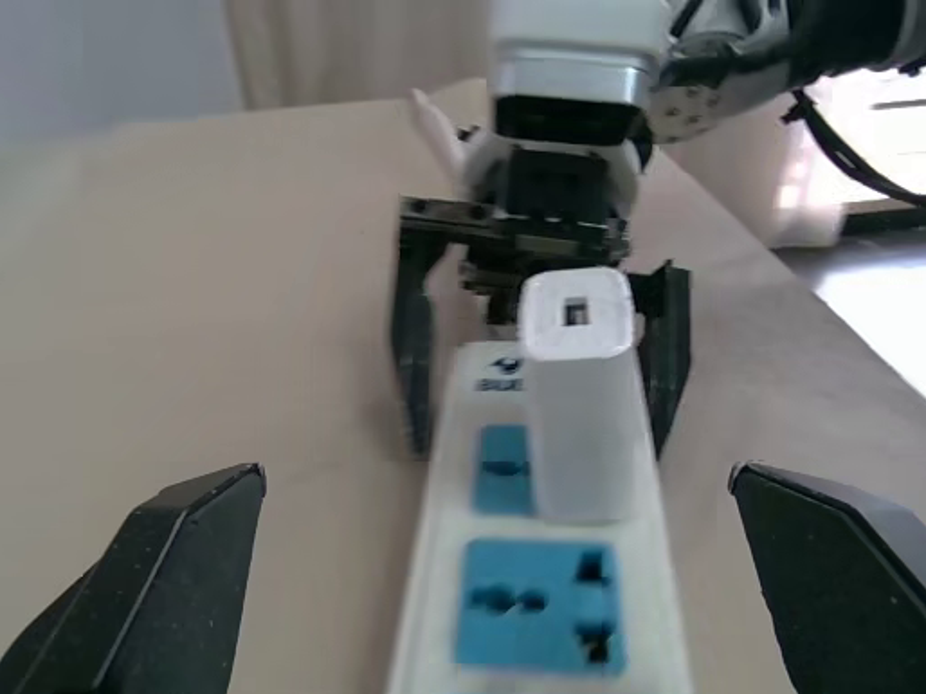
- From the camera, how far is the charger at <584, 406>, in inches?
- The camera is 5.9 inches from the charger at <584, 406>.
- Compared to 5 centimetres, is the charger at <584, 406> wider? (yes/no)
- no
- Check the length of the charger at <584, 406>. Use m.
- About 0.058 metres, I think.
